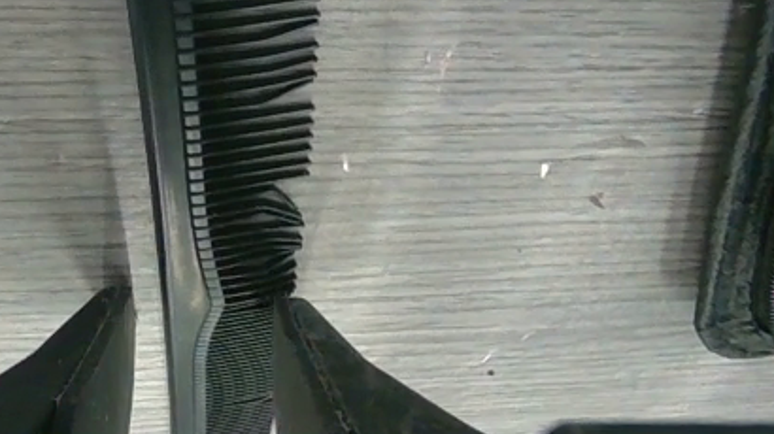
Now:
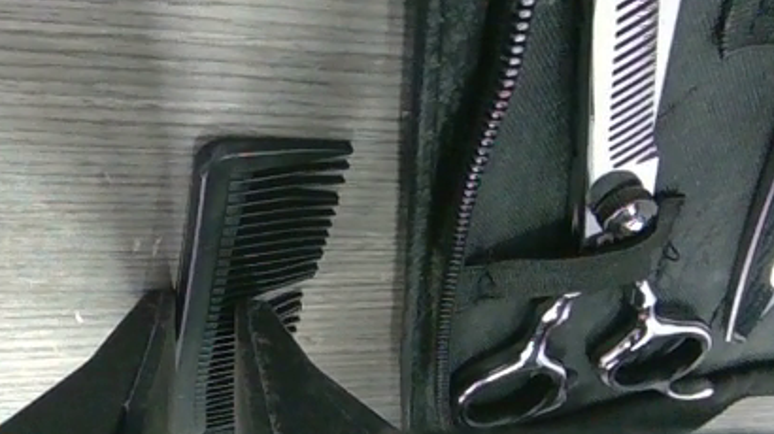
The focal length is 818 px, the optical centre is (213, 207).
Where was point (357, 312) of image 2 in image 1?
[660, 161]
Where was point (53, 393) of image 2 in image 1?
on the gripper
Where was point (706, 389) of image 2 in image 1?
out of view
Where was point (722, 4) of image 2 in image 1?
out of view
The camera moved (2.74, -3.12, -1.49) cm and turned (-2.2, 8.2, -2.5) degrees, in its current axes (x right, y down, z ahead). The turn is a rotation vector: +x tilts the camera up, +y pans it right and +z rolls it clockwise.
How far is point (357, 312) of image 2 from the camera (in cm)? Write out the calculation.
Same point in image 1: (660, 161)
Lens distortion: small
Without the rotation = (660, 161) rotated by (2.2, -8.2, 2.5) degrees = (521, 149)
Shift in x = 521 - 357 = 164 px
Pixels from centre = 521 - 213 = 308 px
Depth = (focal length * move right - pixels from centre * move ahead) / shift = (818 * 2.74 - 308 * (-1.49)) / 164 = (2241.32 - (-458.92)) / 164 = 2700.24 / 164 = 16.5 cm
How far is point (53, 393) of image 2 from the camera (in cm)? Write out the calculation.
Same point in image 1: it moves with the camera, so can't triangulate
Estimated depth ≈ 9.4 cm
